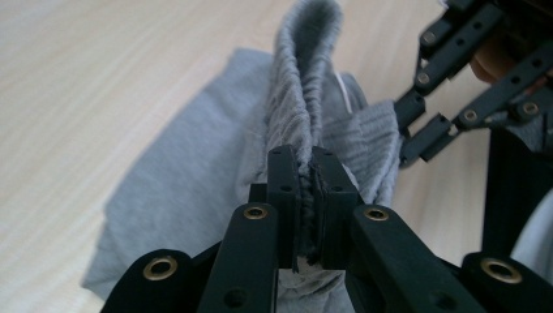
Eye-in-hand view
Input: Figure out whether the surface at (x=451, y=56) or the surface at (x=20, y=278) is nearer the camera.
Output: The surface at (x=451, y=56).
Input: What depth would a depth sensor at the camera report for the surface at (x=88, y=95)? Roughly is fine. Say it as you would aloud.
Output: Twenty-six centimetres.
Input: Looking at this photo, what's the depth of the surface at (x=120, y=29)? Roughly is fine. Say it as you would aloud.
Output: Thirty-one centimetres.
